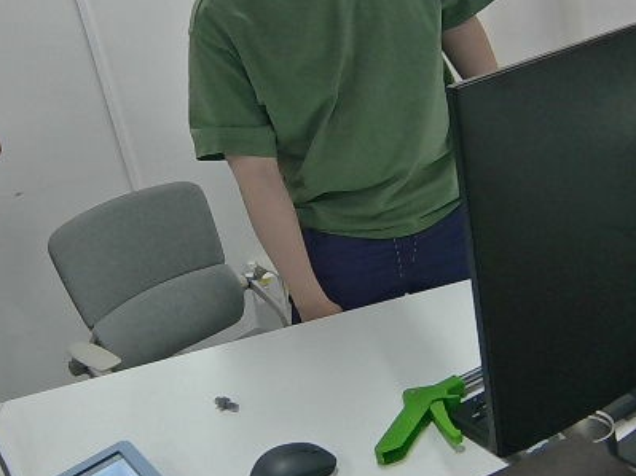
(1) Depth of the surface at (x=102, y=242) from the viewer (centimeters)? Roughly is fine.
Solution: 179 centimeters.
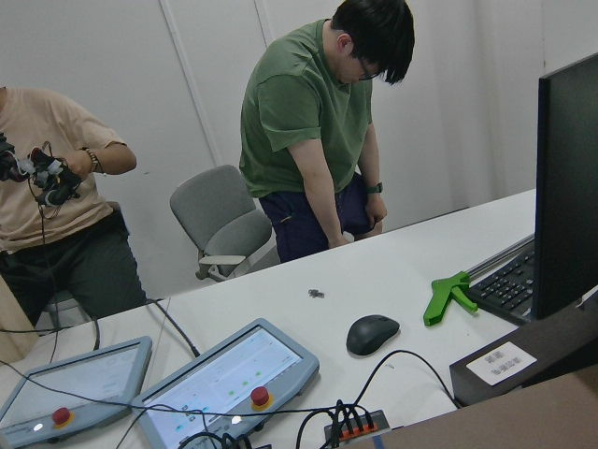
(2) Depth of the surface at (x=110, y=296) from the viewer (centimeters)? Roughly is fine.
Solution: 133 centimeters.
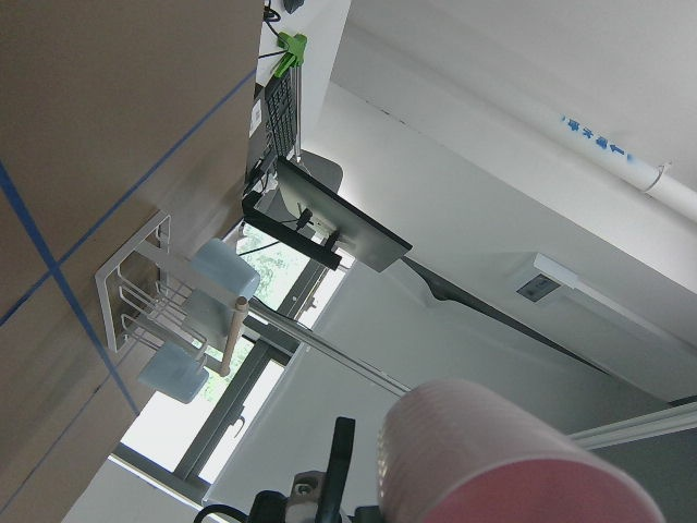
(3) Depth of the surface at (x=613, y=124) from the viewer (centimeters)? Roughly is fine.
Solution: 259 centimeters.
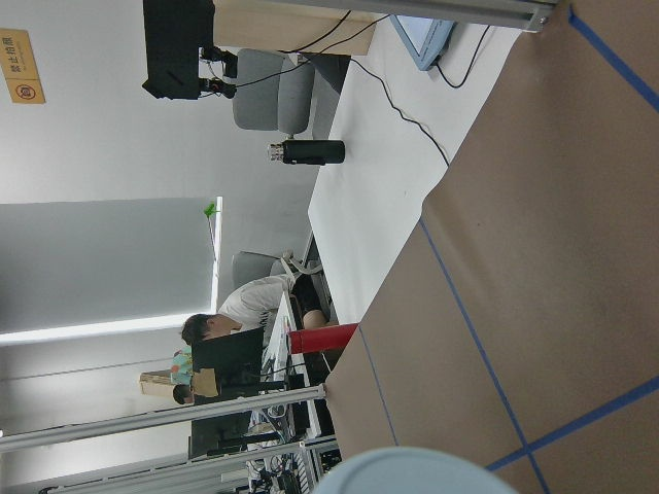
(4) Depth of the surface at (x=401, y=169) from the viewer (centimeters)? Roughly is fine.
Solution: 111 centimeters.
